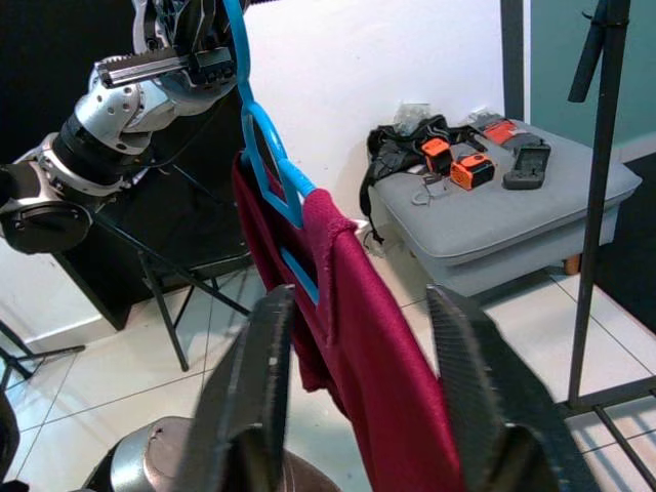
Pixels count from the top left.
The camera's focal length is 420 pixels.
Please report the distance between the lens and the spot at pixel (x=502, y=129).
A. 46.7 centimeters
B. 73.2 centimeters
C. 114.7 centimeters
C
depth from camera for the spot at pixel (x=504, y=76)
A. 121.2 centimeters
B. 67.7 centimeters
A
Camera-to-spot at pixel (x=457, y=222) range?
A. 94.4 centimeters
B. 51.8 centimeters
A
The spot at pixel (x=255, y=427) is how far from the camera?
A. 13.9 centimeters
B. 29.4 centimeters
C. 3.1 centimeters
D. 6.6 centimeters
D
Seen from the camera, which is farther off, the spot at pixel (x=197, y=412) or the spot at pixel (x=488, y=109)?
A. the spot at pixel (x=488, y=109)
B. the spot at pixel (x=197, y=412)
A
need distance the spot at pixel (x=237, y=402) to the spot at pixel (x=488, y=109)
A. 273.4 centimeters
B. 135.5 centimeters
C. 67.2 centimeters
B
